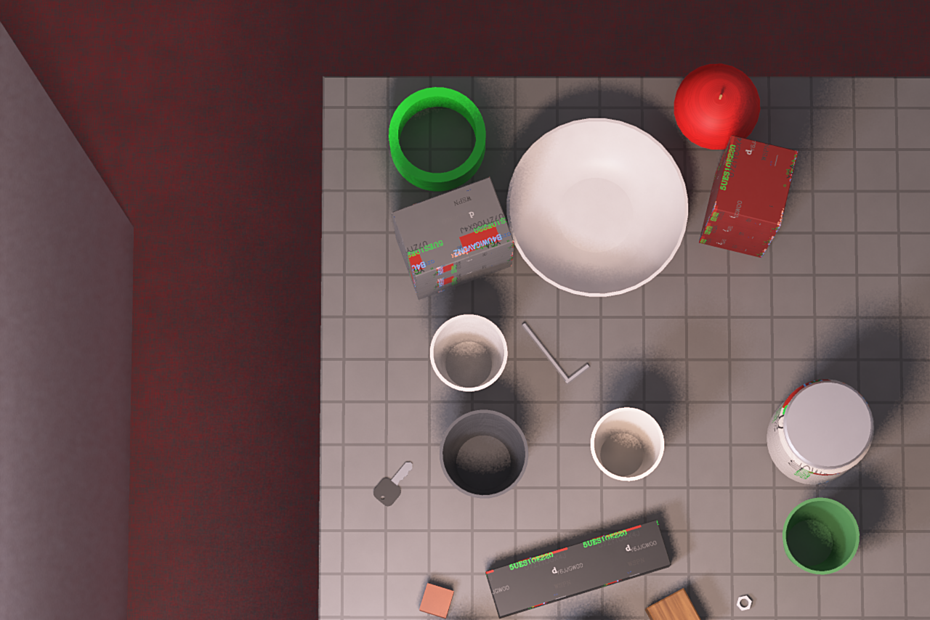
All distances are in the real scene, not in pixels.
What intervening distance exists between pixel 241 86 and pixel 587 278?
1119 mm

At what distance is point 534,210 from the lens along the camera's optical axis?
2.95 meters

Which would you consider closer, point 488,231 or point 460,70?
point 488,231

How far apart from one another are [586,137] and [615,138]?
1.08 inches

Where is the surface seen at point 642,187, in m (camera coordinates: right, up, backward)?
(0.173, 0.120, -2.955)

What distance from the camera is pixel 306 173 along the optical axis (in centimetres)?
392.3

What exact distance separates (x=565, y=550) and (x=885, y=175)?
0.49 metres

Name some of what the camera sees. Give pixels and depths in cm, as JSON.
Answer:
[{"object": "cube", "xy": [437, 600], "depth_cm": 288.0}, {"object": "box", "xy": [748, 196], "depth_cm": 277.1}]

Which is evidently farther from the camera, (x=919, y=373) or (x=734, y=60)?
(x=734, y=60)

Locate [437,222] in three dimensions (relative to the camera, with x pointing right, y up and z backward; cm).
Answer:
(-2.5, 8.1, -280.7)

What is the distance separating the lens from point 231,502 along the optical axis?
3.86 metres

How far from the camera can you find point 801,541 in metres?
2.91

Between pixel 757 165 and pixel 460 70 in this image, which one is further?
pixel 460 70

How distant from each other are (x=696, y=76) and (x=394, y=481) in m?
0.49

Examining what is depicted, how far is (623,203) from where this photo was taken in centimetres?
295.8

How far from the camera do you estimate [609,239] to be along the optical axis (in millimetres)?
2953

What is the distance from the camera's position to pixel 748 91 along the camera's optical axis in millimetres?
2909

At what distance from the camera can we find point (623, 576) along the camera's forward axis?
287.2cm
